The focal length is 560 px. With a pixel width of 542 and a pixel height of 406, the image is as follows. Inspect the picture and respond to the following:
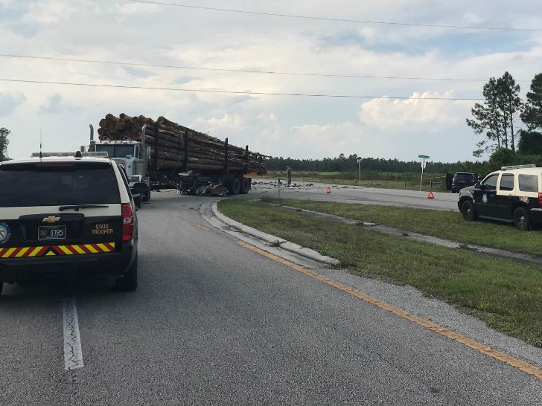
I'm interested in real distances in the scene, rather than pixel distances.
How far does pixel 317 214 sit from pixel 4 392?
1633cm

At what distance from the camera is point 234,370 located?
14.7 ft

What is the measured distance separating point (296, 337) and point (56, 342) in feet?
7.45

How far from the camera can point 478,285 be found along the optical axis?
7.31 m

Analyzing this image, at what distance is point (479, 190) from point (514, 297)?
10.7 meters

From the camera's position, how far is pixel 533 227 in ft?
49.9

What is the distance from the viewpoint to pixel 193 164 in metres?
30.5

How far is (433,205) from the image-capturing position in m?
25.1

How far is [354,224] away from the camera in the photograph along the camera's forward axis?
16.0 metres

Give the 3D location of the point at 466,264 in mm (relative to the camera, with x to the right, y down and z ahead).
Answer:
(3173, 998, 9122)

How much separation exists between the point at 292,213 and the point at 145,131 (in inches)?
352

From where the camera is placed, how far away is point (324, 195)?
33.3m

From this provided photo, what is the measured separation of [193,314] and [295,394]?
242 centimetres

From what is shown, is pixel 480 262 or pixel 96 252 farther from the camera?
pixel 480 262

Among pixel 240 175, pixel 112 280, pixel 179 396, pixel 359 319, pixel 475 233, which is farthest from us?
pixel 240 175

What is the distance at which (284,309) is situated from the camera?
253 inches

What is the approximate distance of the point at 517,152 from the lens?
77.0 metres

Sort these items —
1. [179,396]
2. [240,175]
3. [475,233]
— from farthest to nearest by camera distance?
1. [240,175]
2. [475,233]
3. [179,396]

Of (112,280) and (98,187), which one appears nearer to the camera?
(98,187)

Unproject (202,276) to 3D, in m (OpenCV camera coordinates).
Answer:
(-1.03, 1.11, 8.49)

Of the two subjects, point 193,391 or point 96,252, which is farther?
point 96,252

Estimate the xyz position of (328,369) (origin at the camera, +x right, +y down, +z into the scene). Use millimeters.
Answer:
(462, 1339, 4494)

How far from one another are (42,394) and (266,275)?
4.78 meters
